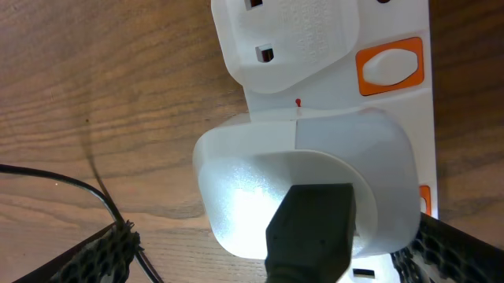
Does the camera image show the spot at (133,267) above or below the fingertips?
below
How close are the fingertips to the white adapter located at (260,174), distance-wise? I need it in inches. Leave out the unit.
1.3
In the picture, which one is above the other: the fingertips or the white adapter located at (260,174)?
the white adapter located at (260,174)
